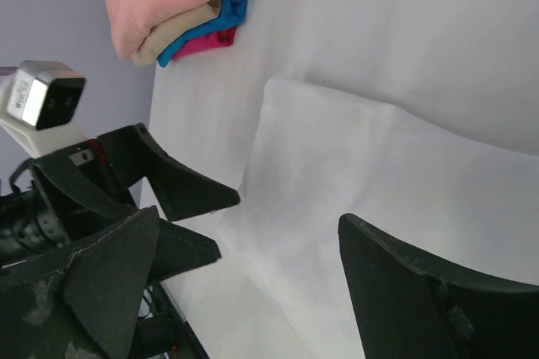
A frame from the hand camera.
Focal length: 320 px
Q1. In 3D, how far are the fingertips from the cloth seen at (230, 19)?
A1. Around 309 mm to the cloth seen at (230, 19).

